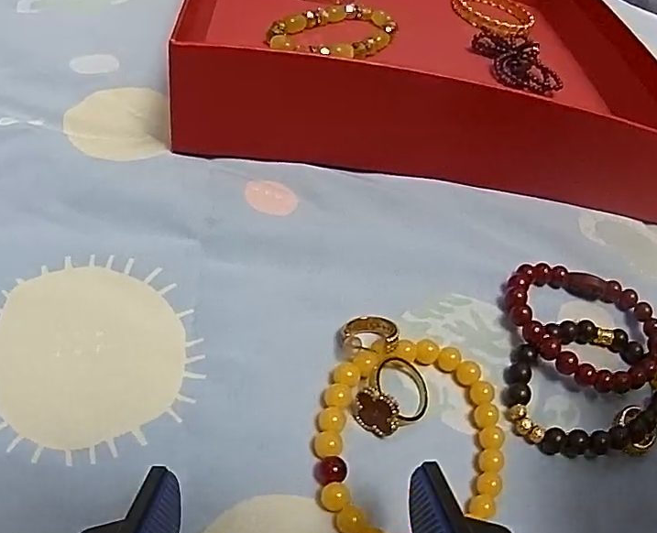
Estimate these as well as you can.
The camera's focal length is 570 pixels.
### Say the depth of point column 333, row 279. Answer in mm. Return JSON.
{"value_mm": 183}

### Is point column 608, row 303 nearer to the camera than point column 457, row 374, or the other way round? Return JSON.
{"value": "point column 457, row 374"}

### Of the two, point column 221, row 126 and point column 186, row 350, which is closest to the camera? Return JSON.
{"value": "point column 186, row 350"}

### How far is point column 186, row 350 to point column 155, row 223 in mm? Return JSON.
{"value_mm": 50}

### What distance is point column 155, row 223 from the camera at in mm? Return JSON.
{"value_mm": 185}

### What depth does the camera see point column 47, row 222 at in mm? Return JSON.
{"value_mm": 177}

